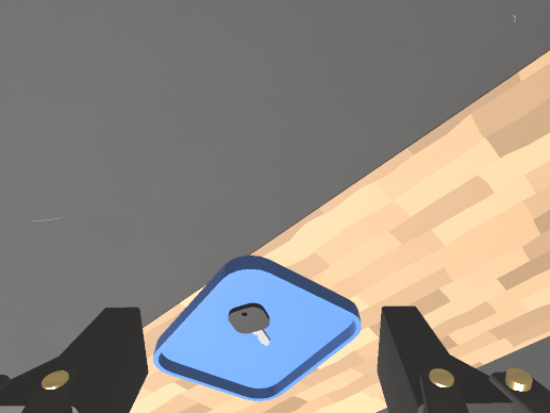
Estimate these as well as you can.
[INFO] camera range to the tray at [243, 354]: 309 mm
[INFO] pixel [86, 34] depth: 175 mm
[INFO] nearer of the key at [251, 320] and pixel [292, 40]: pixel [292, 40]
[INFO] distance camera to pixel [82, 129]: 201 mm
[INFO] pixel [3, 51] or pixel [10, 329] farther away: pixel [10, 329]
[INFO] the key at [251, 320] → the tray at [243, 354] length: 46 mm
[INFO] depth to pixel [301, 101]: 195 mm
